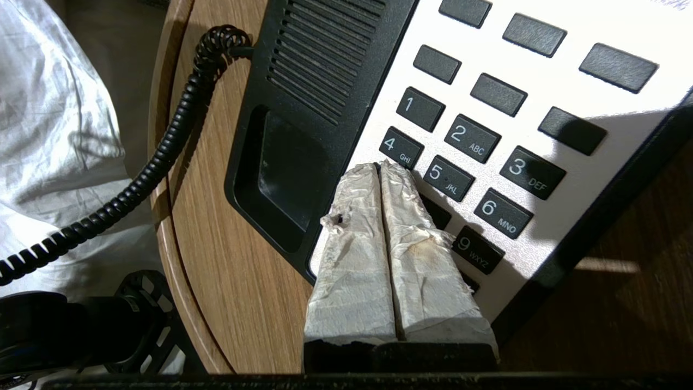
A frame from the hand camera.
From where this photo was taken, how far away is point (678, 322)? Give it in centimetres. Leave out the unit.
11.9

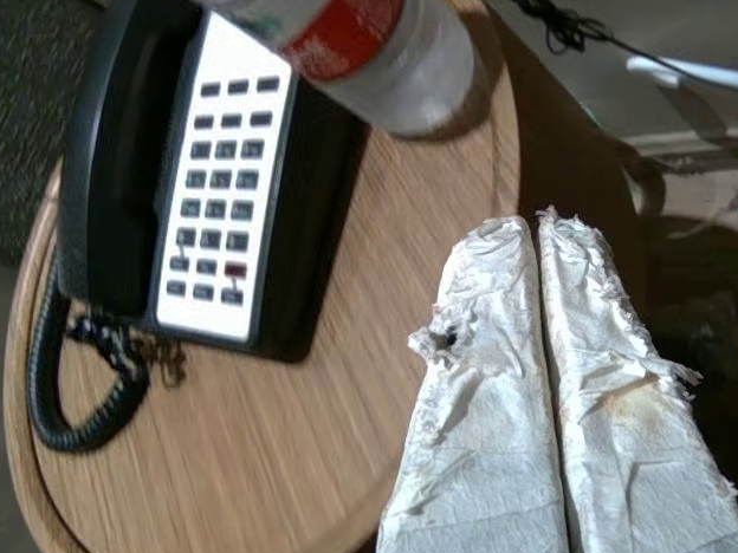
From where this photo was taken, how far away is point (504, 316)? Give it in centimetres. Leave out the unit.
9.4

